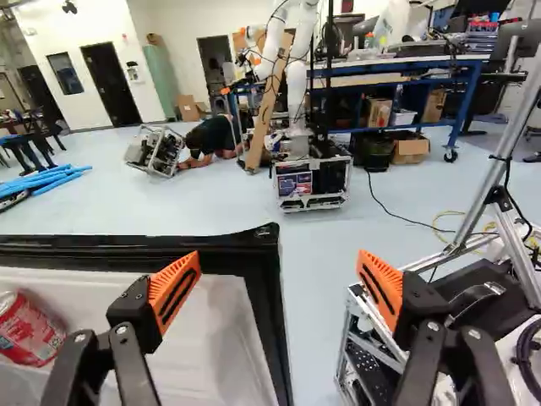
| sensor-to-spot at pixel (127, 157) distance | 2.29 m |
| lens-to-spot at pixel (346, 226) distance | 1.47 m |
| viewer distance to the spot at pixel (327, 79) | 1.10 m |
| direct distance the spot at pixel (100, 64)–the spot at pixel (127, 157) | 5.42 m |
